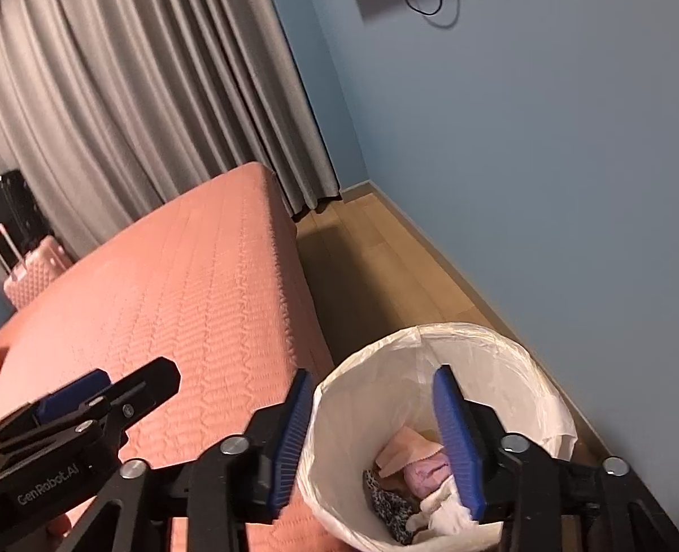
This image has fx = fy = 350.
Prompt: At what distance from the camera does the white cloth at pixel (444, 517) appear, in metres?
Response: 0.320

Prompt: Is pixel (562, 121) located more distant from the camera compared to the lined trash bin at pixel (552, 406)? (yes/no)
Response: yes

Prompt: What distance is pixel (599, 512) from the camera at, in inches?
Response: 1.9

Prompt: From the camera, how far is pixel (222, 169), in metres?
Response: 1.571

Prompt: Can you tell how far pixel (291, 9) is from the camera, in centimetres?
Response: 125.8

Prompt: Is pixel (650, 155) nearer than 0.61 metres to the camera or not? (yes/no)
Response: yes

